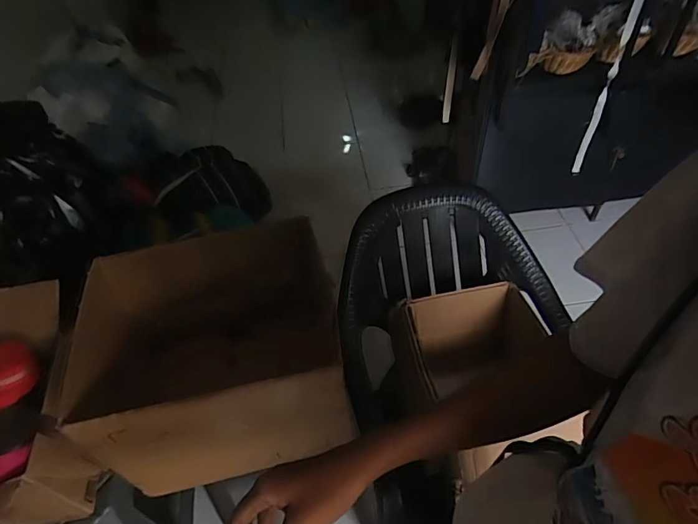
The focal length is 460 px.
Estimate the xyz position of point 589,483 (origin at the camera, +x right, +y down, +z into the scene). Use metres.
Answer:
(0.145, 0.134, 0.281)

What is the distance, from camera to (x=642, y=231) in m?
0.371

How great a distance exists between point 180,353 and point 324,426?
0.402 m

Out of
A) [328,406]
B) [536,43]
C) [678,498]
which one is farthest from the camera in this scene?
[536,43]

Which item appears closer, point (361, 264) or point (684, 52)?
point (361, 264)

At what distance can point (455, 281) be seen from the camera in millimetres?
1175

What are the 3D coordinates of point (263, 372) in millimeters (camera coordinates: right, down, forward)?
(-211, 272, 1144)

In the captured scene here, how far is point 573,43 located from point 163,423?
1.528m

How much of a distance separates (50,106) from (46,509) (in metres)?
1.563

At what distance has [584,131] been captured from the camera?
164.1 cm

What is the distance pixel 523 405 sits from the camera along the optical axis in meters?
0.410

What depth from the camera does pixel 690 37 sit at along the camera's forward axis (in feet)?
4.658

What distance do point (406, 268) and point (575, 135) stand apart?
946mm

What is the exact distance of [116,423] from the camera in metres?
0.688

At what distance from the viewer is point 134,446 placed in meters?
0.778

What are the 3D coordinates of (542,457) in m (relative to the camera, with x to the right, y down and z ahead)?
(0.191, 0.193, 0.459)

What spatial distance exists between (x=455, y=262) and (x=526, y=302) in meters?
0.205

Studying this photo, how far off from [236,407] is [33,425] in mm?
344

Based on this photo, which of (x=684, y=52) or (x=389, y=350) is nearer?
(x=389, y=350)

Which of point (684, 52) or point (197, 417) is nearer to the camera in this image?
point (197, 417)

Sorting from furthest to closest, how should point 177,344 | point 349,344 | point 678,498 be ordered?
point 349,344 → point 177,344 → point 678,498

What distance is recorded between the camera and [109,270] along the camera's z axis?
2.960ft

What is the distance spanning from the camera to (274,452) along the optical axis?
35.90 inches
